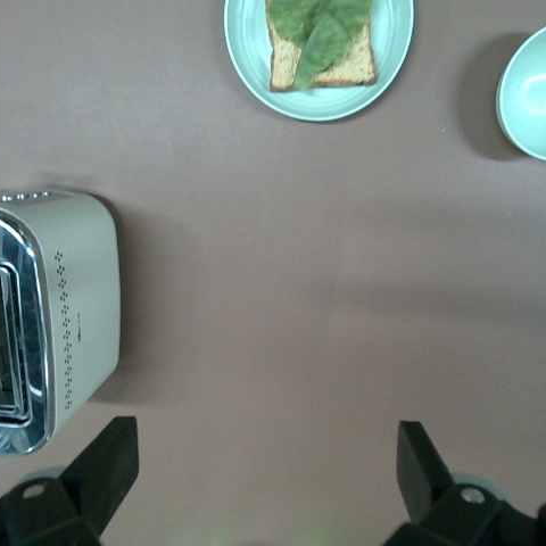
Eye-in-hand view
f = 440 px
toaster (x, y):
(21, 320)
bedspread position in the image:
Not in view.
